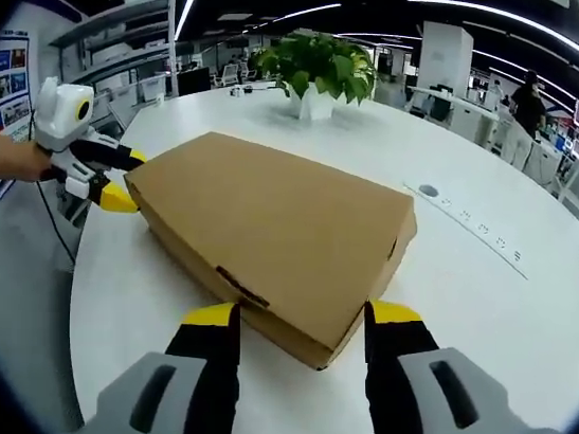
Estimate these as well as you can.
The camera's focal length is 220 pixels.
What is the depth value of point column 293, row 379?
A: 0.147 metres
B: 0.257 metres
A
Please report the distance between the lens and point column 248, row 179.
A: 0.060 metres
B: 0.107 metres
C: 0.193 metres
C
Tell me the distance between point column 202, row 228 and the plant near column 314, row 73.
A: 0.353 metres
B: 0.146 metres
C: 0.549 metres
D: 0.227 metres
C
